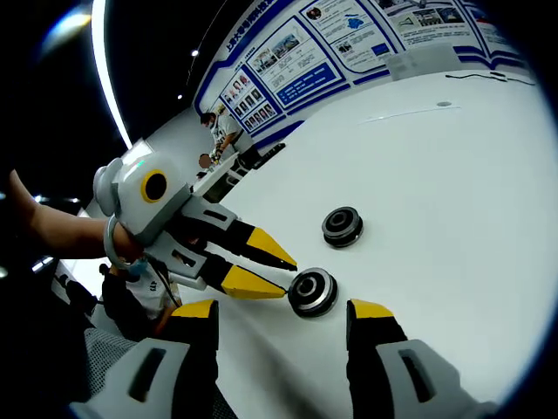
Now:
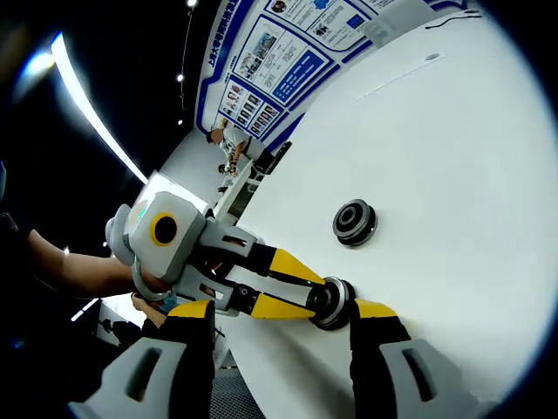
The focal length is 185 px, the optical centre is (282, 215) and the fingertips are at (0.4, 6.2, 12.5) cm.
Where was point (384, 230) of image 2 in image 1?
[370, 239]
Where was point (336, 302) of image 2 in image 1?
[320, 292]
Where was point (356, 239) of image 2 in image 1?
[342, 241]
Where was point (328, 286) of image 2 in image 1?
[314, 276]
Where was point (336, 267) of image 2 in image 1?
[319, 262]
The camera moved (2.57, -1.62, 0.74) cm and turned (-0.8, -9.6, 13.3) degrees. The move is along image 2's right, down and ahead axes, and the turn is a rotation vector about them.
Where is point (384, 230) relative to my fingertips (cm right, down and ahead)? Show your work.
Same point in image 1: (370, 239)
Lens distortion: too large to triangulate
Depth ≈ 13.9 cm
Right of the camera ≈ 8.7 cm
Down from the camera ≈ 1.3 cm
Offset = (right, down, depth) − fingertips = (8.7, 1.3, 13.9) − (0.4, 6.2, 12.5) = (8.3, -4.9, 1.4) cm
Is that point where the fingertips would close? no
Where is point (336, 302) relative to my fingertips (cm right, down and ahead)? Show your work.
Same point in image 1: (320, 292)
Lens distortion: large, but it mostly cancels out here
Without the rotation = (320, 292) rotated by (0.8, 9.6, -13.3) degrees = (371, 278)
Disparity in x = 371 − 336 = 35 px
Pixels from centre = 371 − 282 = 89 px
Depth = (focal length × move right − pixels from centre × move ahead) ÷ disparity = (185 × 2.57 − 89 × 0.74) ÷ 35 = (475.45 − 65.86) ÷ 35 = 409.59 ÷ 35 = 11.7 cm
Right of the camera ≈ 3.9 cm
Down from the camera ≈ 6.1 cm
Offset = (right, down, depth) − fingertips = (3.9, 6.1, 11.7) − (0.4, 6.2, 12.5) = (3.5, -0.1, -0.8) cm
Is that point where the fingertips would close? maybe
